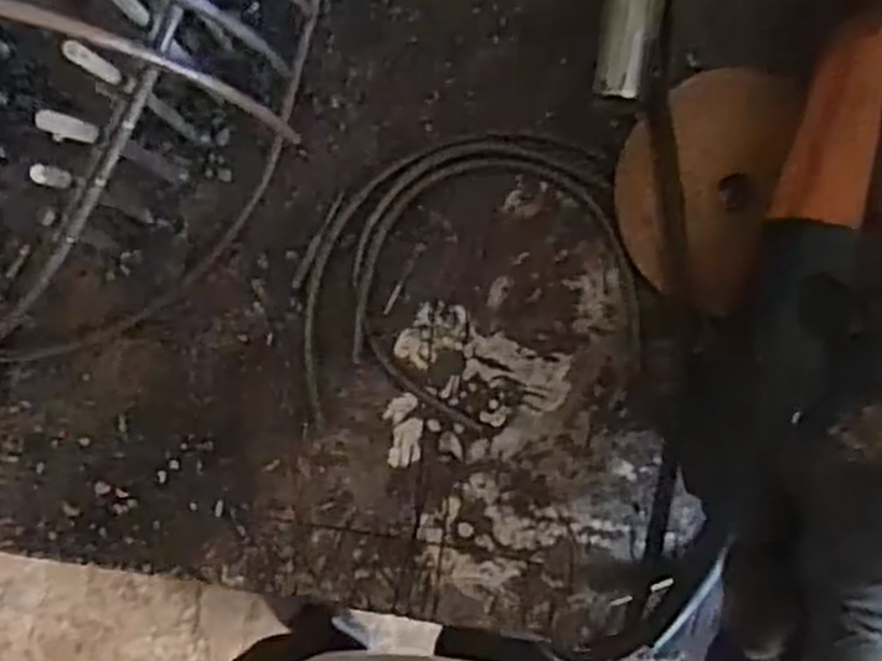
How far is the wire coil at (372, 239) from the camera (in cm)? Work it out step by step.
Edge pixels: (303, 296), (639, 296)
Real size ≈ 13.5 cm
Size in pixels = 639 − 303 = 336 px
Focal length ≈ 910 px
Depth = focal length × real size / size in pixels = 910 × 13.5 / 336 = 36.6 cm
